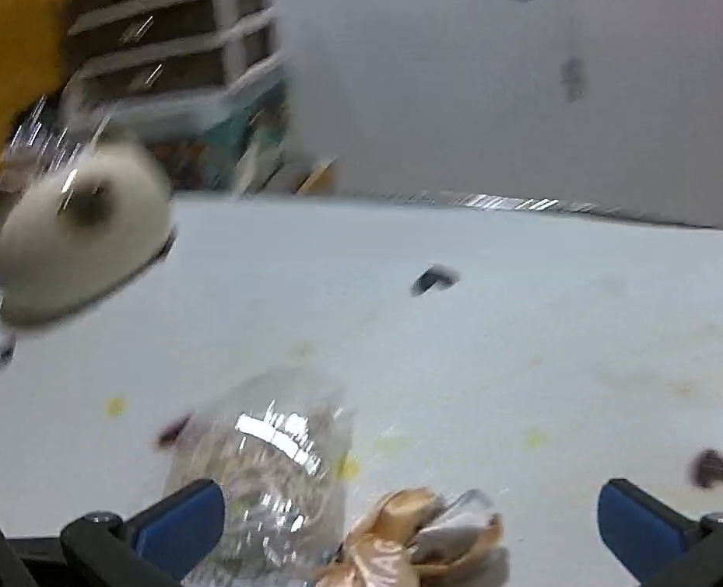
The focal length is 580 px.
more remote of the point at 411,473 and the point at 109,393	The point at 109,393
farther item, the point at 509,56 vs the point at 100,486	The point at 509,56
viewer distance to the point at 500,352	35 cm
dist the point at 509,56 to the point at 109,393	90 cm
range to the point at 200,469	26 cm
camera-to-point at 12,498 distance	30 cm
